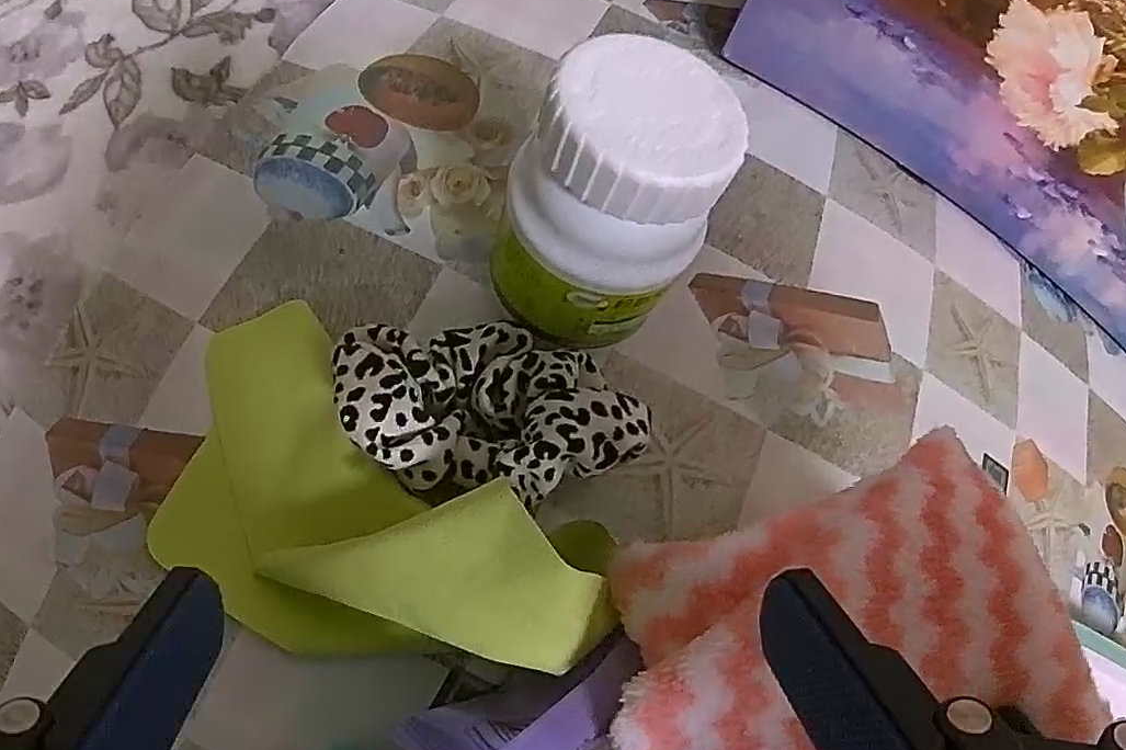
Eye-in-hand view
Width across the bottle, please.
Around 5.3 centimeters.

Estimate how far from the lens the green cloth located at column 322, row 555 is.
Around 17.3 centimeters.

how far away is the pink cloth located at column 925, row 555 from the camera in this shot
Around 13.6 centimeters.

